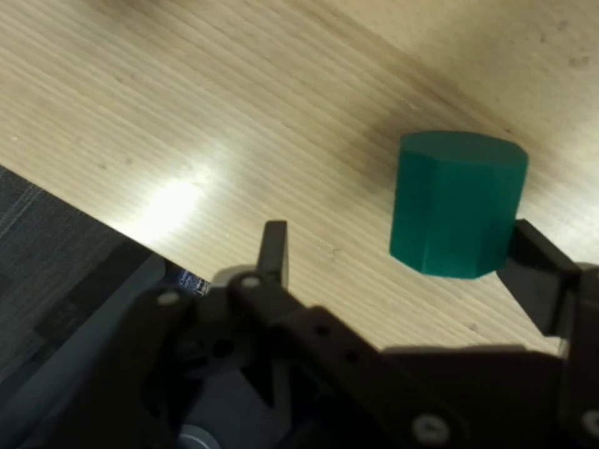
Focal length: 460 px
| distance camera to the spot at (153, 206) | 196 millimeters |
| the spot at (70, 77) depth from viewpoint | 179 millimeters |
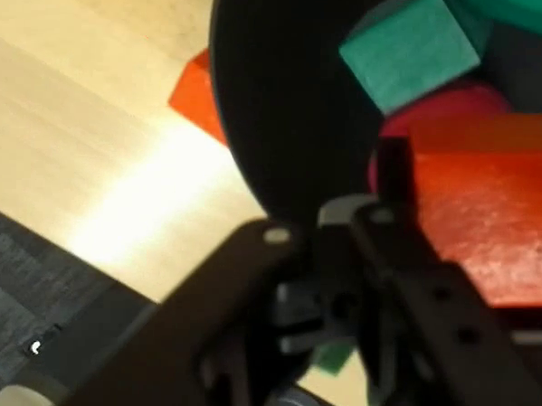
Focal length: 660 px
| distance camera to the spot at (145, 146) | 339 millimeters |
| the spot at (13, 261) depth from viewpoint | 2164 millimeters |
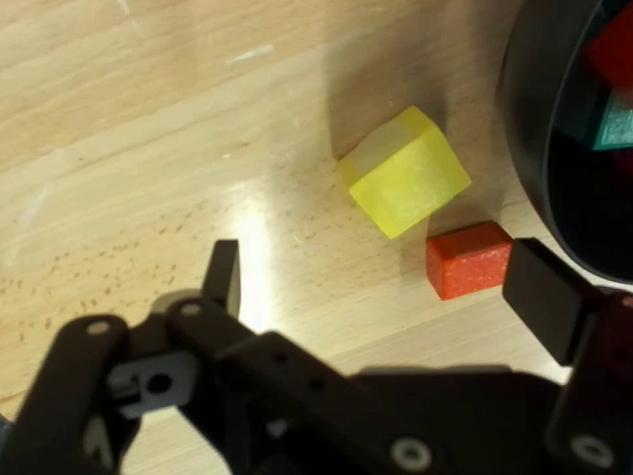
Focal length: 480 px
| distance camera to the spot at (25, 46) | 157 millimeters |
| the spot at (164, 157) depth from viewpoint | 190 millimeters |
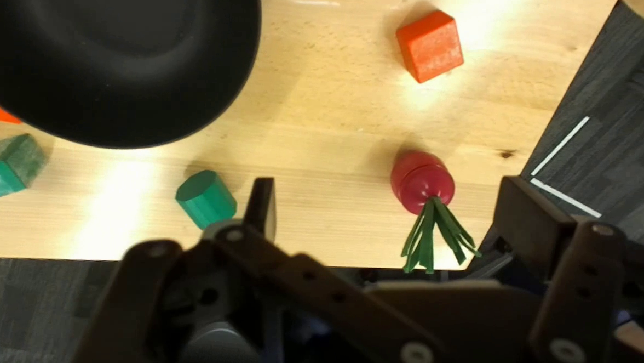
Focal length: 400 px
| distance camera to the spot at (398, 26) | 304 millimeters |
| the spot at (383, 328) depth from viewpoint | 71 millimeters |
